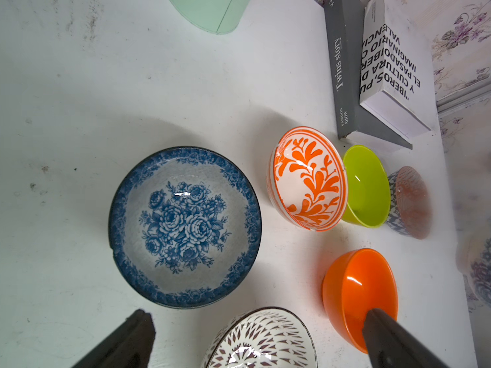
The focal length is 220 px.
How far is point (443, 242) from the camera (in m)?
0.53
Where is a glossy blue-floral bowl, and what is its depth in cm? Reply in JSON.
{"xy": [184, 217], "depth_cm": 21.7}
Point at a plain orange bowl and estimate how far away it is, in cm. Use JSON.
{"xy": [359, 284], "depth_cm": 31.3}
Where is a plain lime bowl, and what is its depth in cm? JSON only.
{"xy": [368, 184], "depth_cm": 35.6}
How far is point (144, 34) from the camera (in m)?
0.24
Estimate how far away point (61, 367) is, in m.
0.16
